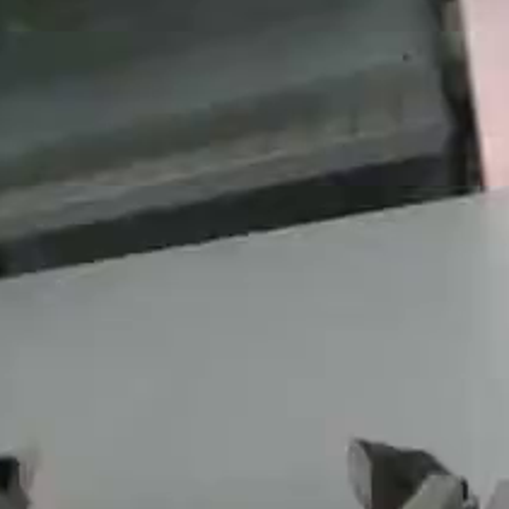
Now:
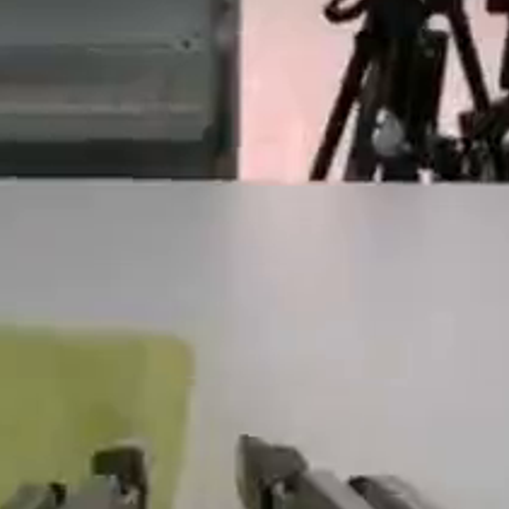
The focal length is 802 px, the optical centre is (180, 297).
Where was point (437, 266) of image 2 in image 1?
out of view
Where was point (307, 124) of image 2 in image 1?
out of view
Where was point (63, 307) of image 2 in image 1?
[384, 336]
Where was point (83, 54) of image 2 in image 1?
[306, 93]
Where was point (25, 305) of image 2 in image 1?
[347, 340]
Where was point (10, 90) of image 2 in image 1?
[248, 142]
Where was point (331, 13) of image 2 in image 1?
out of view
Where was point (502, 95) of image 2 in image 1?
out of view
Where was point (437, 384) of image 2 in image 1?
out of view
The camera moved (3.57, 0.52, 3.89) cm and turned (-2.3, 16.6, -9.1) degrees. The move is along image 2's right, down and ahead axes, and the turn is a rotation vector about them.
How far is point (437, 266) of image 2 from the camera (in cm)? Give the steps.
In image 1: out of view, so can't triangulate
Depth ≈ 41.2 cm
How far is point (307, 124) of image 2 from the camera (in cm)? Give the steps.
In image 1: out of view, so can't triangulate
Depth ≈ 133.3 cm
